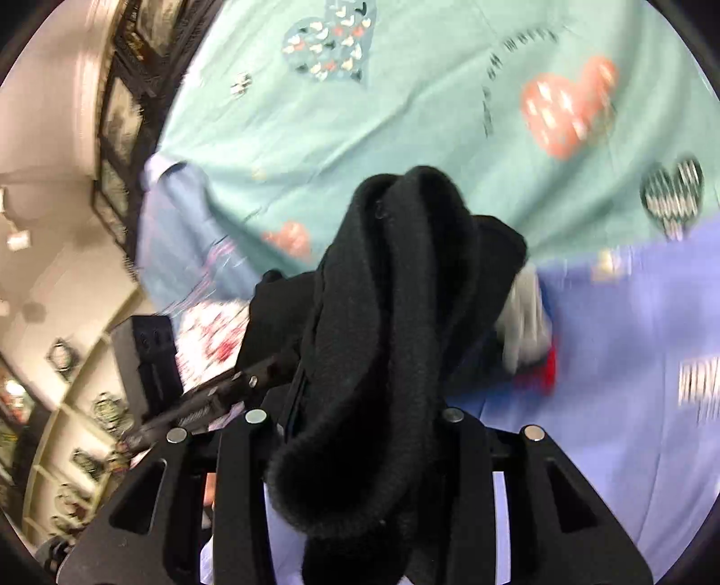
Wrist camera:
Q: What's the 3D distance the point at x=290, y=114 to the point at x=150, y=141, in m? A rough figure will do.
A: 0.63
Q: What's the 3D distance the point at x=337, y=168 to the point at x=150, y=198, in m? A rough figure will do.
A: 0.75
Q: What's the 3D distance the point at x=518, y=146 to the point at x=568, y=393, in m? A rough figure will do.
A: 0.31
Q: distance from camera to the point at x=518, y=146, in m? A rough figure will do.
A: 0.27
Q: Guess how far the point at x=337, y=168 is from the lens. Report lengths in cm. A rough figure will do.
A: 41
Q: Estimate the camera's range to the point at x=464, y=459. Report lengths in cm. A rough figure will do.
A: 6
